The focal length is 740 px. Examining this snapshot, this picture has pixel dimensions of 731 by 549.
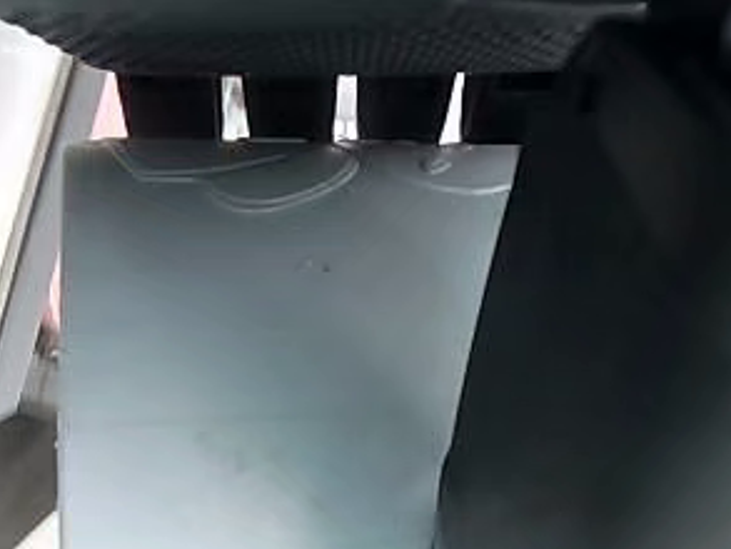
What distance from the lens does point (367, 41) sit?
0.228 ft

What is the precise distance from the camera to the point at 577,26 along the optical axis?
63 millimetres

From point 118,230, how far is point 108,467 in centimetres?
2.9

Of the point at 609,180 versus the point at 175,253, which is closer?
the point at 609,180

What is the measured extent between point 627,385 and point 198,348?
0.051 m

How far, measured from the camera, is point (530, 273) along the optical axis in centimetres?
6.3

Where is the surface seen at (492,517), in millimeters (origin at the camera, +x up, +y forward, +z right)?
(-22, 69, 12)

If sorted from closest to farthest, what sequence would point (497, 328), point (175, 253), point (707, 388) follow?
1. point (707, 388)
2. point (497, 328)
3. point (175, 253)

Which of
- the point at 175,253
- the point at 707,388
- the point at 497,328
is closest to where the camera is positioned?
the point at 707,388

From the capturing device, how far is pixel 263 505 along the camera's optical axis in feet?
0.284

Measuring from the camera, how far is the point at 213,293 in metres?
0.089

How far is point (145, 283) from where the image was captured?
0.088 metres

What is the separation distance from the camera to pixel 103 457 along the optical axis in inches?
3.31

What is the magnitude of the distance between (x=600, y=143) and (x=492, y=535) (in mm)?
37

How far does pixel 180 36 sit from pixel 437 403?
50 millimetres

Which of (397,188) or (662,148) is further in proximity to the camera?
(397,188)

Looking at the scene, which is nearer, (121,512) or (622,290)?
(622,290)

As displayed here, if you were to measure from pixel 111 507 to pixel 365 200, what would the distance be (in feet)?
0.158

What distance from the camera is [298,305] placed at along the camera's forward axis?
90 millimetres

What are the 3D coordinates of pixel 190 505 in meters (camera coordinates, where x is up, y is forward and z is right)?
(-0.027, 0.085, -0.020)

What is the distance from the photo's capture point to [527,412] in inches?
2.50

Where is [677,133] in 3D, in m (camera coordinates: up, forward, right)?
(0.008, 0.046, 0.019)
